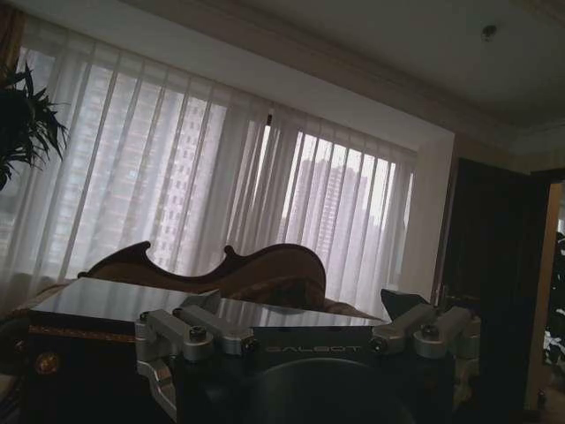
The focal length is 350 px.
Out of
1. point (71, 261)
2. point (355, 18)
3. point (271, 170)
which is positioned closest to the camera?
point (355, 18)

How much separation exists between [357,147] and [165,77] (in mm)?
1903

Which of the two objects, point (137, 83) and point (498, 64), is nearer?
point (498, 64)

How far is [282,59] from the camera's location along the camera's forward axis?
2.298m

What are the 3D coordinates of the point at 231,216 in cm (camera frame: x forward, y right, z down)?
(304.9, -46.2, 0.4)

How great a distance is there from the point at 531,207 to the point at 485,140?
658mm

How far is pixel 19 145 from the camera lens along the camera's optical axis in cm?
193.4

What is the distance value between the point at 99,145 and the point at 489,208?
3.077 m

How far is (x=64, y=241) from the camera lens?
8.501 ft

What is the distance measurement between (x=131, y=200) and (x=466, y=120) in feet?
9.159

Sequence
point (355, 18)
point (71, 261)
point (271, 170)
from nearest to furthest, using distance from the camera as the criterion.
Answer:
point (355, 18) < point (71, 261) < point (271, 170)

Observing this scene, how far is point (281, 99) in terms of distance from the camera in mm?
2970

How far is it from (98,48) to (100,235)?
1.464 metres

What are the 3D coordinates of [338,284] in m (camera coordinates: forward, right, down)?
(3.412, 0.527, 0.670)

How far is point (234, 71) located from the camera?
259.8 centimetres

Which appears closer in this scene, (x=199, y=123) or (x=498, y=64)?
(x=498, y=64)

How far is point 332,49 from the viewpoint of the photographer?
93.62 inches

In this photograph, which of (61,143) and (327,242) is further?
(327,242)

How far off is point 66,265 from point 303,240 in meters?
1.941

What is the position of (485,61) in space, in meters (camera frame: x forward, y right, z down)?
(2.217, 1.289, -0.993)

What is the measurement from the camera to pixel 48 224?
2.558 m

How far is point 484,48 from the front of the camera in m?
2.092

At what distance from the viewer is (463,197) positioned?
8.710 feet
